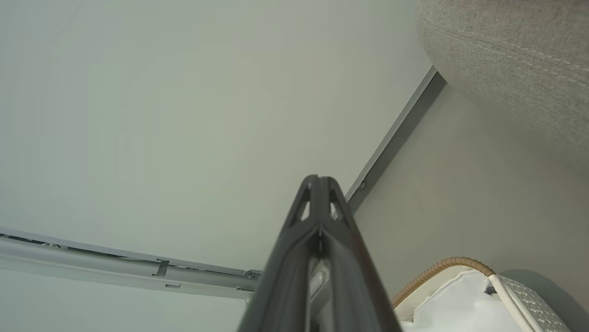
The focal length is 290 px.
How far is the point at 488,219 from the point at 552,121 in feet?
1.21

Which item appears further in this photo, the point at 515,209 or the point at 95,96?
the point at 95,96

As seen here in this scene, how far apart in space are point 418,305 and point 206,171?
0.53 meters

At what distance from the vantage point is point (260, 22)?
54.2cm

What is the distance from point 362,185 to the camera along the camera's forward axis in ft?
2.87

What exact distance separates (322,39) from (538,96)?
455 mm

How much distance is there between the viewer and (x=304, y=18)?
54.5 centimetres

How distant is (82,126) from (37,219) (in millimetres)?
304

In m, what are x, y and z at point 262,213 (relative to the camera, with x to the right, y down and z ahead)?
(-0.089, 0.133, 0.804)

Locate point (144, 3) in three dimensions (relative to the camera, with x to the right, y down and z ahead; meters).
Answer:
(-0.267, -0.289, 0.501)

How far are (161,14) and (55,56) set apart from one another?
0.694 ft

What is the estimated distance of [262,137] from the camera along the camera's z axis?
0.68 meters

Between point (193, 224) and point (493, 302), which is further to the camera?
point (193, 224)

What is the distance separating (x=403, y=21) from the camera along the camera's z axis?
0.56 m

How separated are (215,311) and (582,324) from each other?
2.365 feet

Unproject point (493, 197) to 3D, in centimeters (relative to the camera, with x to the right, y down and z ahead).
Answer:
(36.0, 5.6, 49.0)

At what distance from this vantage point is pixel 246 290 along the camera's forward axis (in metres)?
0.86

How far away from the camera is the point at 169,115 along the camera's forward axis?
2.028 feet

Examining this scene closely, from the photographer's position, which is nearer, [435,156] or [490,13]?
[490,13]

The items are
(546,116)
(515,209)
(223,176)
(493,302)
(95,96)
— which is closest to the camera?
(546,116)

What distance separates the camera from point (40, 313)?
1.902 ft

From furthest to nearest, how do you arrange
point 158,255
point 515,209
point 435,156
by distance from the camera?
point 158,255
point 435,156
point 515,209

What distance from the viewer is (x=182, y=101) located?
0.60 meters
